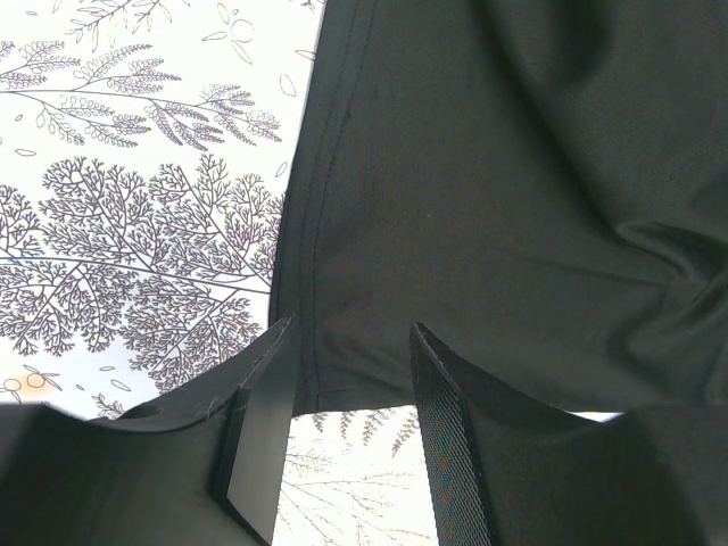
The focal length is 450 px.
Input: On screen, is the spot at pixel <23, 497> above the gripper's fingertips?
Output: No.
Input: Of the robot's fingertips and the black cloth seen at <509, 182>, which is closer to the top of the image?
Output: The black cloth seen at <509, 182>.
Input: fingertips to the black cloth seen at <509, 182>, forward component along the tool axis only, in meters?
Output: 0.079 m.
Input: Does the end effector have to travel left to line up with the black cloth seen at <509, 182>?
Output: No.
